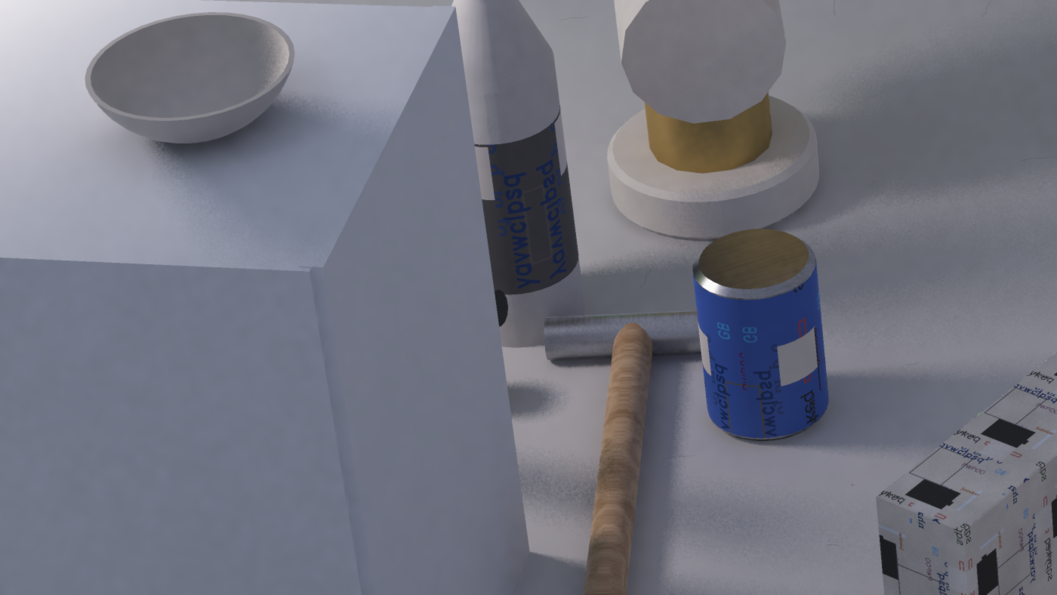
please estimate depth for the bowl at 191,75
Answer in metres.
2.52
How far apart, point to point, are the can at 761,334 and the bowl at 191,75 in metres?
0.44
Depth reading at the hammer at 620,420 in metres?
2.83
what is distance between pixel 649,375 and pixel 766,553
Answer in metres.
0.19
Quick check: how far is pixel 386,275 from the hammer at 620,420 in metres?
0.39
